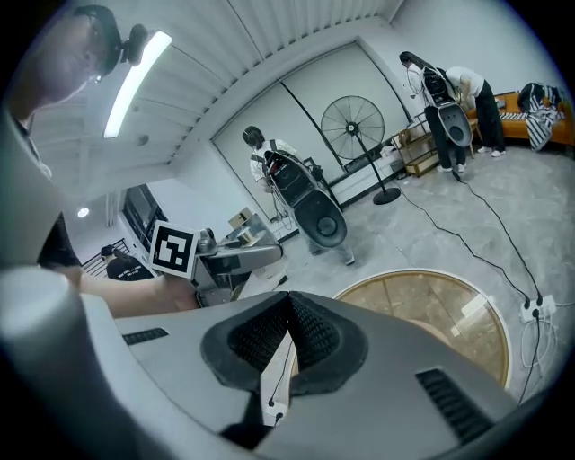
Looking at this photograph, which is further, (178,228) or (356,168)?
(356,168)

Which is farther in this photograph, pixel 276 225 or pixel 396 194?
pixel 276 225

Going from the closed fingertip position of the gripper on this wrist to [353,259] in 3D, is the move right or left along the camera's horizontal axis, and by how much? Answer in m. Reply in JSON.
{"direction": "right", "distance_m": 0.610}

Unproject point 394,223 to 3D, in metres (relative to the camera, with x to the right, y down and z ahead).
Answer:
(1.104, -0.023, 1.224)

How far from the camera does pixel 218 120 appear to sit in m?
2.04

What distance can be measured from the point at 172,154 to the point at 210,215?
5.375 feet

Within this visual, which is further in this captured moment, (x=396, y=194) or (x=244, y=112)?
(x=244, y=112)

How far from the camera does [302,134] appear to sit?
7.047 feet

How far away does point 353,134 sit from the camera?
1466mm

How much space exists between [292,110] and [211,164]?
1.85 meters

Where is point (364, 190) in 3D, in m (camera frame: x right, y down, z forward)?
(1.300, -0.598, 2.160)

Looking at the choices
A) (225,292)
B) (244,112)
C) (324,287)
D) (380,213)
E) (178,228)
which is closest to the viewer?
(178,228)

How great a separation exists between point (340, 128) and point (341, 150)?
27.9 cm

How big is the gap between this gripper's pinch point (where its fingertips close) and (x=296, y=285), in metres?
1.45

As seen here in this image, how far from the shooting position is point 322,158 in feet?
7.44

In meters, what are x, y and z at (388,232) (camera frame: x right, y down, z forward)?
(0.990, 0.068, 1.189)

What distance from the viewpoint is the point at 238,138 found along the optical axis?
231.7cm

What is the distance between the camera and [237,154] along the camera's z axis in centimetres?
245.1

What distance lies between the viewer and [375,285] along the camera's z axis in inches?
18.02

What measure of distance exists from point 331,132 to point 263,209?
1.91 metres

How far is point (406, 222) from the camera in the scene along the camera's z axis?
1112mm

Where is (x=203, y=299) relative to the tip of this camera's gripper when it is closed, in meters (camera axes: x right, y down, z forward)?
(-0.128, 0.064, 0.072)

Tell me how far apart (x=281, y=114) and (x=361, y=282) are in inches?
107.78

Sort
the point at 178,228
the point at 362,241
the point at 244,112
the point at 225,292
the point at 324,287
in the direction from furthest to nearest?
the point at 244,112 > the point at 362,241 > the point at 324,287 > the point at 225,292 > the point at 178,228

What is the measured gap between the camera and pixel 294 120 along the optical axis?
81.45 inches

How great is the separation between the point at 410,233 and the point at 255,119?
2.89 metres

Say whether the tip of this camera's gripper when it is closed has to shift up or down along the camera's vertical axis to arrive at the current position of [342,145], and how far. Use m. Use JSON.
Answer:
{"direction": "up", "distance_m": 1.092}
